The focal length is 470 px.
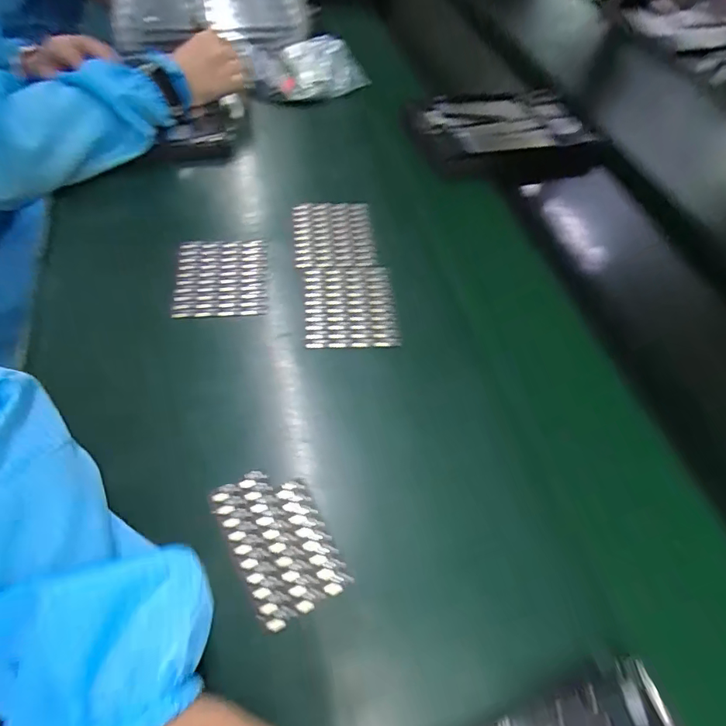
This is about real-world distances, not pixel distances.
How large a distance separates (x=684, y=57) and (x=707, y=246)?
443 mm

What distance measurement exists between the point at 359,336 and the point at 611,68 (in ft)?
3.53

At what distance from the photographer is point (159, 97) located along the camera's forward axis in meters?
0.58

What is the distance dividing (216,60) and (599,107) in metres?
0.87

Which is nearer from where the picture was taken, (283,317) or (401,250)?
(283,317)

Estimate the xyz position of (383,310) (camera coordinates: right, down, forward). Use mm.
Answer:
(19, -49, 441)

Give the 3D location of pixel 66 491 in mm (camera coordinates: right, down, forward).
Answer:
(-169, 73, 270)

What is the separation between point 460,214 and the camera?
2.576 ft

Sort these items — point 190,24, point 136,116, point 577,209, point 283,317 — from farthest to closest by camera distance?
1. point 577,209
2. point 190,24
3. point 136,116
4. point 283,317

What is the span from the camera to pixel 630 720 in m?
0.26

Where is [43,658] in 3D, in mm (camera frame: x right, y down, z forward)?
(-152, 141, 226)

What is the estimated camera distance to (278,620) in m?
0.29

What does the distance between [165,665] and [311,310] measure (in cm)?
29.6

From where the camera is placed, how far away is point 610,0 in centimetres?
116.8

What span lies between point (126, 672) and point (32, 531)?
8.6 centimetres

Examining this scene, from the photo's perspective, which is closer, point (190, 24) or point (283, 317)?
point (283, 317)

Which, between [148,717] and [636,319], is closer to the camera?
[148,717]

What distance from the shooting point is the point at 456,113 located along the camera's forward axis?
2.242 feet

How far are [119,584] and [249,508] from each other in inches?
4.11

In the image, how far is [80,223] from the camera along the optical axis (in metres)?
0.58

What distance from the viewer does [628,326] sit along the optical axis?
926 mm

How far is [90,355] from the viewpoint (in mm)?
714

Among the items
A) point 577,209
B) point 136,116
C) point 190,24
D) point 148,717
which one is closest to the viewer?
point 148,717
